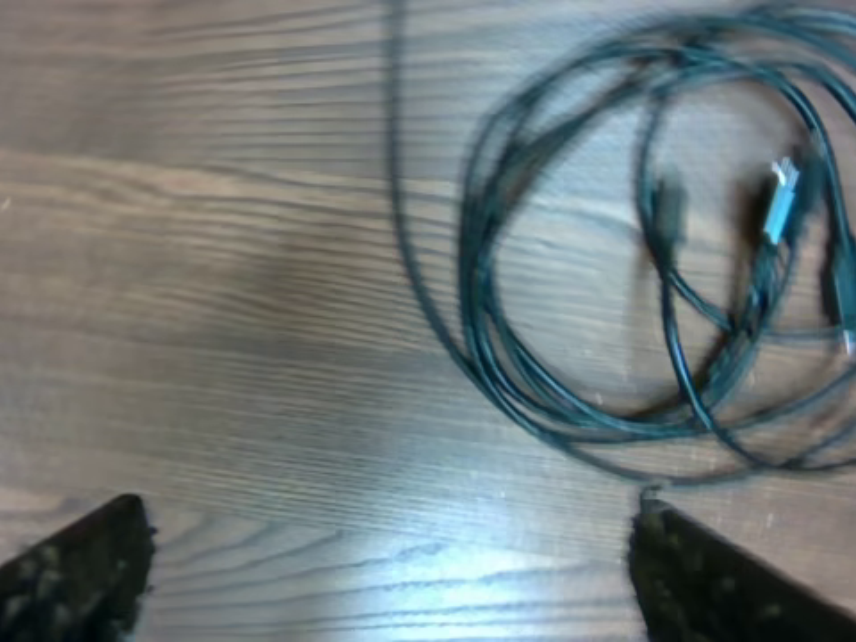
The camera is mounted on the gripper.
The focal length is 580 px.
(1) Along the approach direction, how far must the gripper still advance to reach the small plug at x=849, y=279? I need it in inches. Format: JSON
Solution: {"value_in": 5.8}
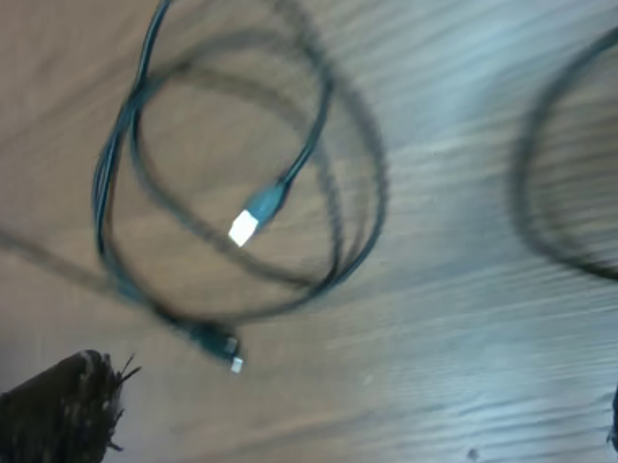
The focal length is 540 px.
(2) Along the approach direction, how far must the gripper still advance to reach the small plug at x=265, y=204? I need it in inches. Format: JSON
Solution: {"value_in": 8.9}
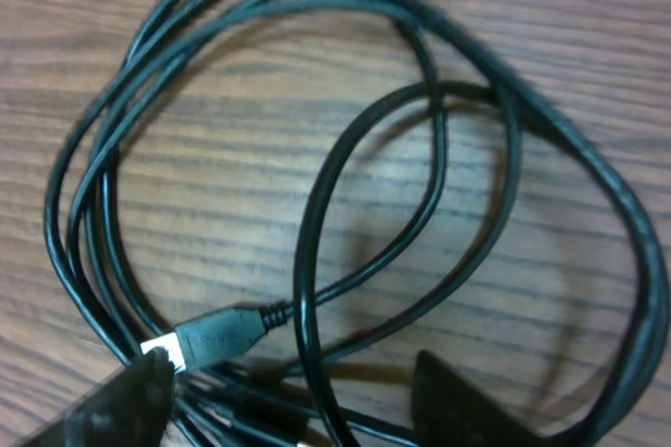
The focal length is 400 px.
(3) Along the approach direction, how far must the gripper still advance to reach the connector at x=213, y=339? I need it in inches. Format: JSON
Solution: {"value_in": 1.3}
